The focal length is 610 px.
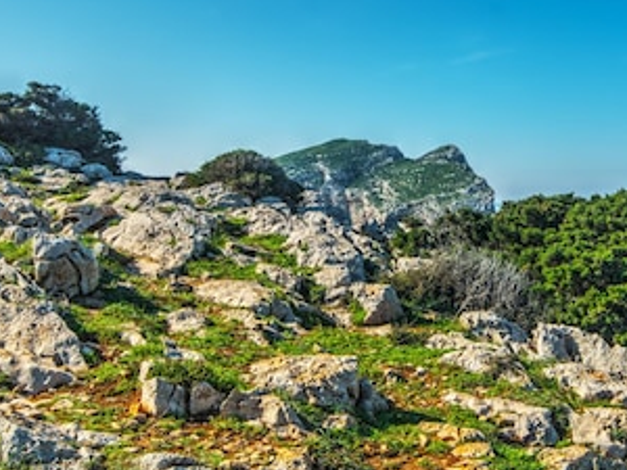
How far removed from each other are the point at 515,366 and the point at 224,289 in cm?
785

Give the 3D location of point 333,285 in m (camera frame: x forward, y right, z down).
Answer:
(18.00, 0.68, 1.46)

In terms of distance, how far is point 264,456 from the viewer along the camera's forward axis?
853cm

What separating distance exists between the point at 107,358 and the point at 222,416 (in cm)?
312

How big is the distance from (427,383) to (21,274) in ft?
30.7

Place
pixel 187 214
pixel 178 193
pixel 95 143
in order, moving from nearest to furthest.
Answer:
pixel 187 214 → pixel 178 193 → pixel 95 143

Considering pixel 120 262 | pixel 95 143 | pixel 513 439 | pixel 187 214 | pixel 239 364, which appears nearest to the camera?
pixel 513 439

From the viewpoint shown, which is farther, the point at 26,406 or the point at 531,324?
the point at 531,324

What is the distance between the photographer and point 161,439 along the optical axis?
904 cm

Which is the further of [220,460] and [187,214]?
[187,214]

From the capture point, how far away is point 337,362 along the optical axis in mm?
11186

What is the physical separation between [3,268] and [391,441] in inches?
403

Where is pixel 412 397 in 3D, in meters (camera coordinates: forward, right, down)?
(11.60, 1.94, 3.12)

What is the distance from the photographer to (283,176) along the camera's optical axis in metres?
34.0

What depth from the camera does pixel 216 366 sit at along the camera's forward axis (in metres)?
11.8

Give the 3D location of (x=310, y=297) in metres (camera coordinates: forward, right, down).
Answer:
(17.81, 0.03, 1.79)

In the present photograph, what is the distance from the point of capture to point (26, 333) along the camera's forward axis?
12.6m

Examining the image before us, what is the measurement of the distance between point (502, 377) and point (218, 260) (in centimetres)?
996

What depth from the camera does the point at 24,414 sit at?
972 centimetres

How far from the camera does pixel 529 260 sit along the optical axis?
978 inches

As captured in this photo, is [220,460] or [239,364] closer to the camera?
[220,460]

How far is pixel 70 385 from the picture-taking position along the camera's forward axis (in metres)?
11.1

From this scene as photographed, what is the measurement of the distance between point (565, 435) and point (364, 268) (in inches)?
404
